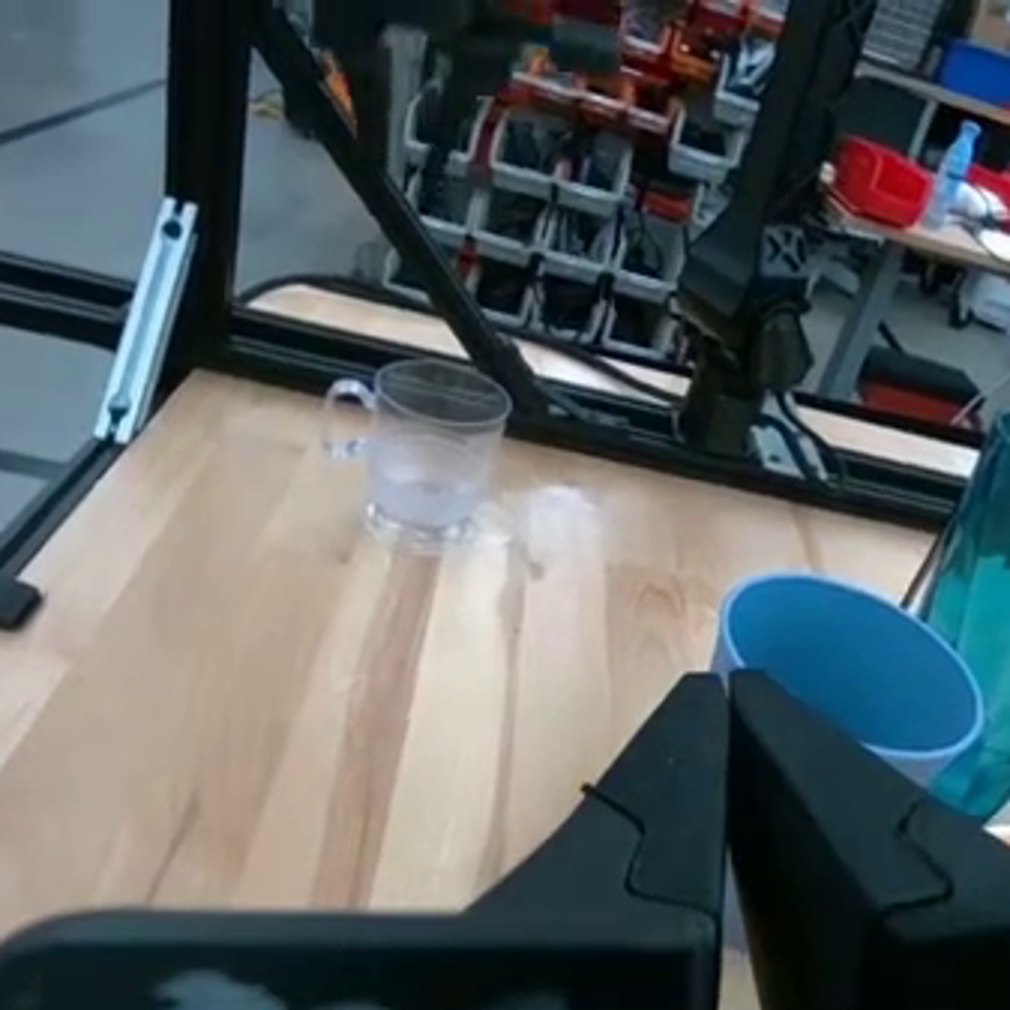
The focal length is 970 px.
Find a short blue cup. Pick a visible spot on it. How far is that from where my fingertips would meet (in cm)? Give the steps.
Where the fingertips would meet: at (719, 710), depth ≈ 10.9 cm
Short blue cup: at (849, 654), depth ≈ 32.2 cm
Forward = object depth − fingertip depth = 32.2 − 10.9 = 21.3 cm
Right of the fingertips ≈ 6.4 cm
Down from the fingertips ≈ 1.8 cm
Straight-line distance = √(forward² + right² + down²) = √(21.3² + 6.4² + 1.8²) = 22.3 cm
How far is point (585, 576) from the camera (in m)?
0.56
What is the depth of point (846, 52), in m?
0.56
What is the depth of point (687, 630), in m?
0.54
